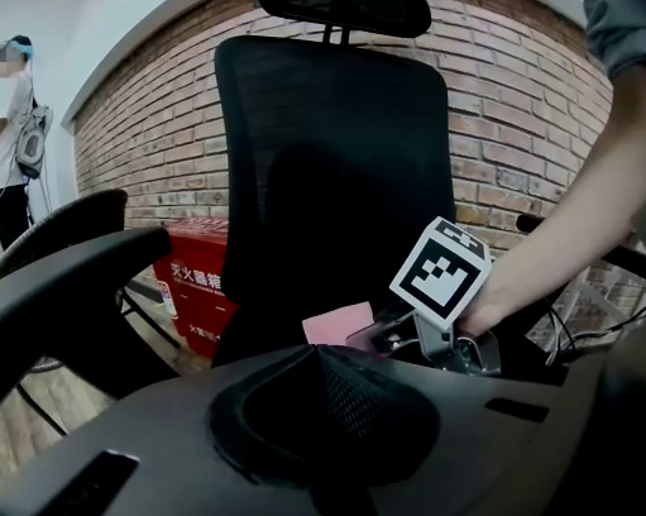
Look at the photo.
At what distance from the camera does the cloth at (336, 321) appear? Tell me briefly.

It's 276 mm away.

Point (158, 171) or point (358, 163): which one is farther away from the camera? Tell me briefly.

Point (158, 171) lies farther out.

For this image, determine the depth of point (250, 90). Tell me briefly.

Depth: 264 mm.

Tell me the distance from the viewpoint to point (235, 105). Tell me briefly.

Somewhere near 262 mm.

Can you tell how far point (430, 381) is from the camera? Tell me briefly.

Depth: 66 mm.

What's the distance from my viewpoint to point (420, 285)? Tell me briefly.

That's 164 mm.

